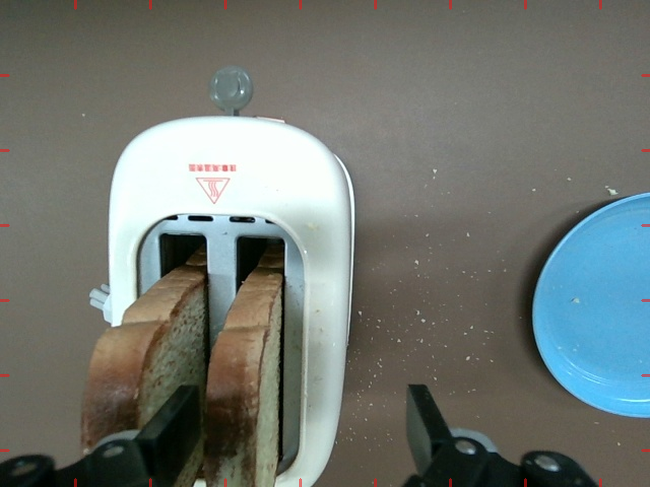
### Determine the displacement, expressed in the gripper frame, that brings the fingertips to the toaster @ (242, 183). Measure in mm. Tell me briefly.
32 mm left, 91 mm up and 39 mm forward.

